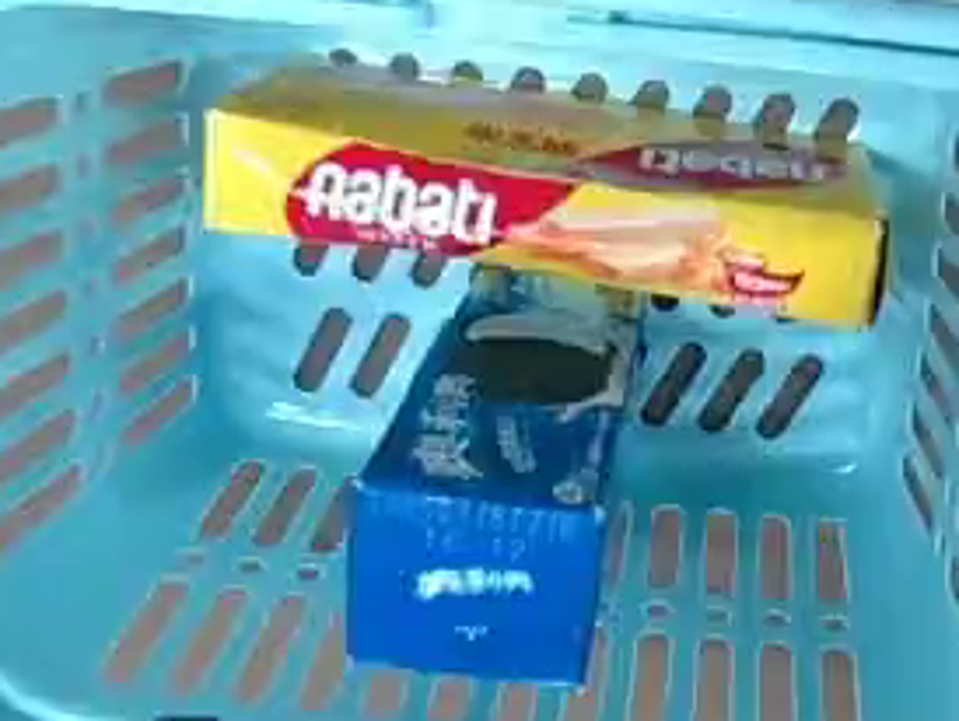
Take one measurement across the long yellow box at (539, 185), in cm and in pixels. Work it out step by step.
Physical size: about 19.6 cm
Edge pixels: (208, 135), (883, 238)
Size in the image = sqrt((883 - 208)^2 + (238 - 135)^2) = 683 px
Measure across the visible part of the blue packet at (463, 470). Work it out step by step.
Physical size: about 6.1 cm
Edge pixels: (372, 455), (604, 493)
Size in the image = sqrt((604 - 372)^2 + (493 - 455)^2) = 235 px
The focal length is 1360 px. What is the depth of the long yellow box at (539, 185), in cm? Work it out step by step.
Depth = focal length * physical size / size in the image = 1360 * 19.6 / 683 = 39.0 cm
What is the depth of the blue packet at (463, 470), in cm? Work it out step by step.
Depth = focal length * physical size / size in the image = 1360 * 6.1 / 235 = 35.3 cm
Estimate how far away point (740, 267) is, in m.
0.390
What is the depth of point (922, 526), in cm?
45.6
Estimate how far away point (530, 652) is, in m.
0.341
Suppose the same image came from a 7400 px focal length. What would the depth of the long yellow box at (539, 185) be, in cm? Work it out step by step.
Depth = focal length * physical size / size in the image = 7400 * 19.6 / 683 = 212.4 cm
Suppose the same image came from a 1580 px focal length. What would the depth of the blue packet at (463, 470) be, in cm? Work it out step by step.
Depth = focal length * physical size / size in the image = 1580 * 6.1 / 235 = 41.0 cm
